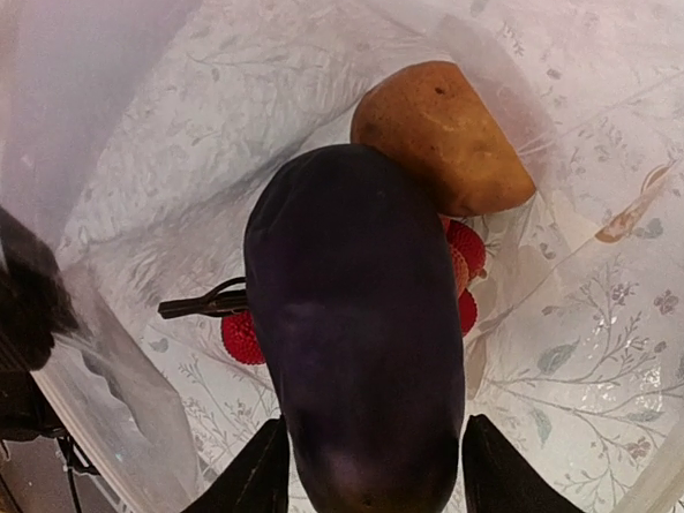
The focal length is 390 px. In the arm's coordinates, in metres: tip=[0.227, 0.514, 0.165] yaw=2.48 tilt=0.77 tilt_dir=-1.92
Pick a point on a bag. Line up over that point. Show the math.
Bag: pixel (165, 81)
Going straight down, the gripper lands at: (376, 435)
Error right in the picture ≈ -0.288 m
Error up in the picture ≈ 0.307 m
Picture right, in the arm's axes = (cos(yaw), sin(yaw)) = (cos(2.48), sin(2.48)) = (-0.789, 0.614)
Picture up, in the arm's axes = (-sin(yaw), cos(yaw)) = (-0.614, -0.789)
Move = error right · picture right + error up · picture up = -0.288 · (-0.789, 0.614) + 0.307 · (-0.614, -0.789) = (0.039, -0.419) m
Target = tip + move = (0.227, 0.514) + (0.039, -0.419) = (0.266, 0.095) m
Length of the move = √(0.039² + (-0.419)²) = 0.421 m
Lined up to begin with (within 0.02 m)? 0.421 ≥ 0.02, so no
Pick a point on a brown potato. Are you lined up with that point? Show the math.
Brown potato: pixel (423, 115)
Going straight down, the gripper lands at: (376, 435)
Error right in the picture ≈ 0.013 m
Error up in the picture ≈ 0.110 m
Picture right, in the arm's axes = (cos(yaw), sin(yaw)) = (cos(2.48), sin(2.48)) = (-0.789, 0.614)
Picture up, in the arm's axes = (-sin(yaw), cos(yaw)) = (-0.614, -0.789)
Move = error right · picture right + error up · picture up = 0.013 · (-0.789, 0.614) + 0.110 · (-0.614, -0.789) = (-0.078, -0.079) m
Target = tip + move = (0.227, 0.514) + (-0.078, -0.079) = (0.149, 0.435) m
Length of the move = √((-0.078)² + (-0.079)²) = 0.111 m
Lined up (within 0.02 m)? 0.111 ≥ 0.02, so no
